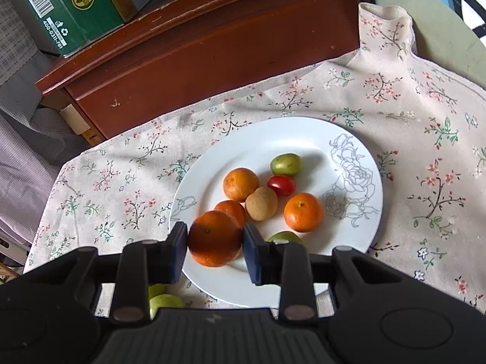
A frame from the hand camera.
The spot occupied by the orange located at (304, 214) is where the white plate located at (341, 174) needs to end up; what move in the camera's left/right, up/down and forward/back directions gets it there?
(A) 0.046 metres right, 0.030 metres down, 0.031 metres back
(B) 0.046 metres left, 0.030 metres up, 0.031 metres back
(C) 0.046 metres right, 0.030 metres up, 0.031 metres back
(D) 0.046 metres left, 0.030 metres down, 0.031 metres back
D
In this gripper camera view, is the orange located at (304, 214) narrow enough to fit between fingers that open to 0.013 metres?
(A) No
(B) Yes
A
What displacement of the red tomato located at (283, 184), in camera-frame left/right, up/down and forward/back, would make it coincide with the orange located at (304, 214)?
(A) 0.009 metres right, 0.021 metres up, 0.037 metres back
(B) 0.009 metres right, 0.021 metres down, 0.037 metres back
B
